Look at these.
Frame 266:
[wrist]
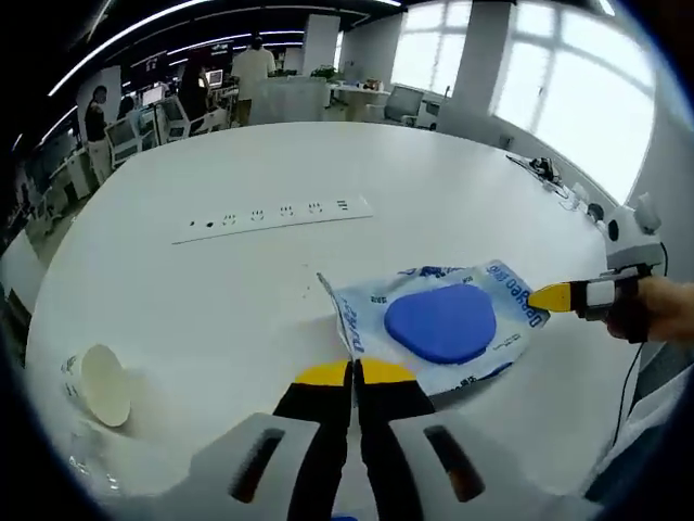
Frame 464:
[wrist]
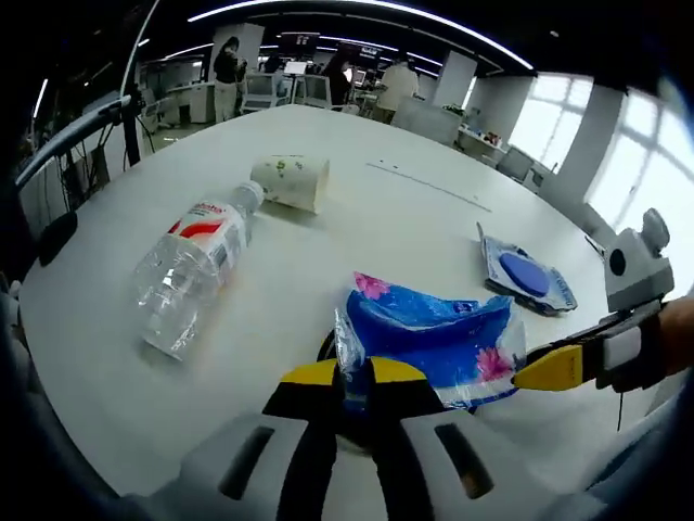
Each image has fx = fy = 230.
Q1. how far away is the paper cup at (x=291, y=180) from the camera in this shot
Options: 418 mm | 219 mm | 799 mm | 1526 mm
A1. 219 mm

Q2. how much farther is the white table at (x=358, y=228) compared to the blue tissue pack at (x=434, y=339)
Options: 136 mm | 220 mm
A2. 136 mm

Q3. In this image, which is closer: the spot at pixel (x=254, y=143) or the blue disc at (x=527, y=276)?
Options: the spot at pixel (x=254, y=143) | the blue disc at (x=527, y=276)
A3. the blue disc at (x=527, y=276)

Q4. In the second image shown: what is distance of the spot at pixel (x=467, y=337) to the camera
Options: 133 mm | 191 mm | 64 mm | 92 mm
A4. 133 mm

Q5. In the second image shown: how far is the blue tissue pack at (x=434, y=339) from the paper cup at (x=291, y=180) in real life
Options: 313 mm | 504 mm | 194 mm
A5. 194 mm

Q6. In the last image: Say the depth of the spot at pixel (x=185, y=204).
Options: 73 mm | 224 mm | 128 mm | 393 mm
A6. 224 mm

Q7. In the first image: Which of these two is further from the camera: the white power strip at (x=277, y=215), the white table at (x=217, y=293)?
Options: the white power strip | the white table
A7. the white power strip

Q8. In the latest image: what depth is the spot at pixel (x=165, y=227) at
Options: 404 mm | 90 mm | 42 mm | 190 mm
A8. 190 mm

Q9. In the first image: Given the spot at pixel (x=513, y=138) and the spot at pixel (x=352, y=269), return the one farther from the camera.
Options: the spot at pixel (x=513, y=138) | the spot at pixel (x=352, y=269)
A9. the spot at pixel (x=513, y=138)

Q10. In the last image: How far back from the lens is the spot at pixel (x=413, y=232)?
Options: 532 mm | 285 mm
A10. 285 mm

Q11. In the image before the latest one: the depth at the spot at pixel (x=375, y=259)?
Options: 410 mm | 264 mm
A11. 264 mm

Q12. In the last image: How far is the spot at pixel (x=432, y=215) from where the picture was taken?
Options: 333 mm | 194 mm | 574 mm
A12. 333 mm

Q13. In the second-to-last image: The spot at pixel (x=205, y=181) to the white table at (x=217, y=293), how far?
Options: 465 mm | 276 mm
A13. 276 mm

